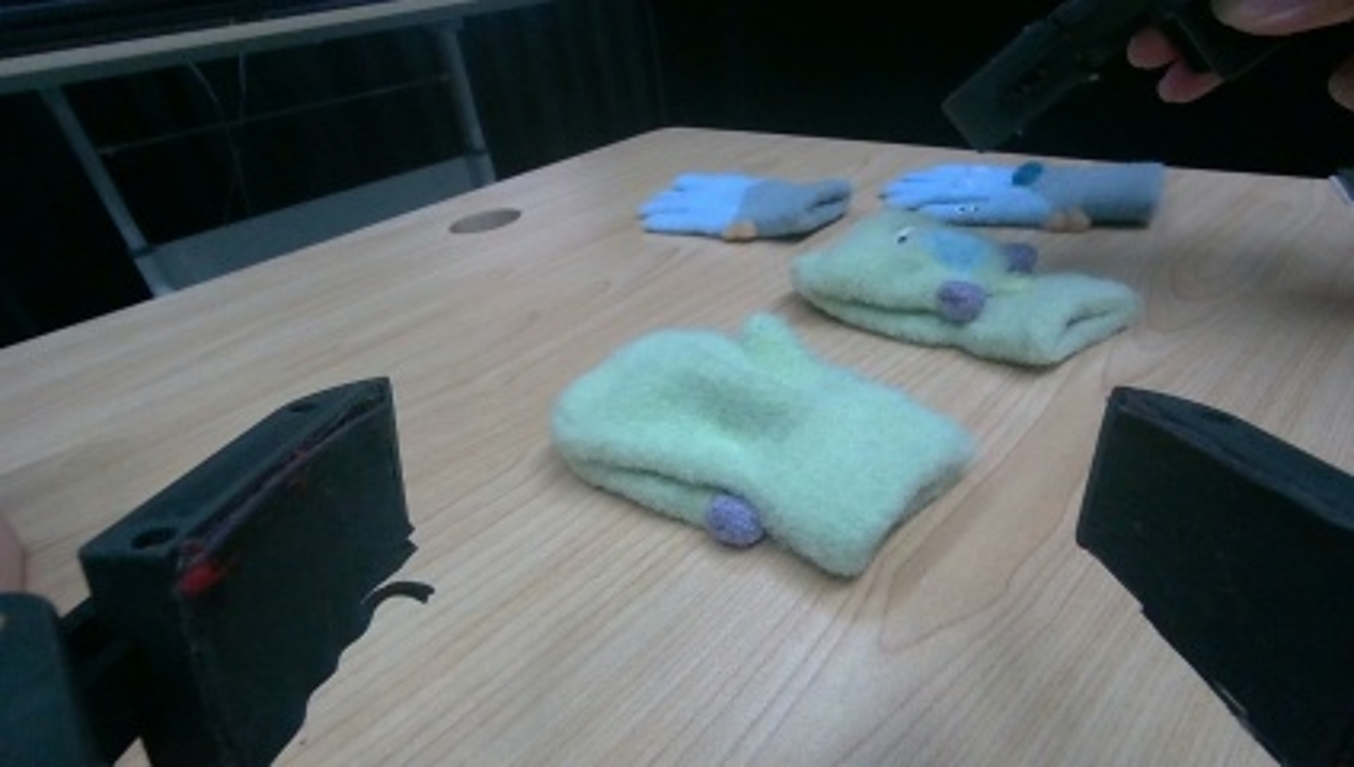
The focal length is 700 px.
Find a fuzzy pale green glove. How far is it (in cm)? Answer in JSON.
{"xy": [914, 279], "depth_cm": 25.7}
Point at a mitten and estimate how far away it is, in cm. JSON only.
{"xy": [726, 429], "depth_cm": 19.6}
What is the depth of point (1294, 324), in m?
0.238
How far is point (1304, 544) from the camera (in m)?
0.061
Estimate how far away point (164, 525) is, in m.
0.061
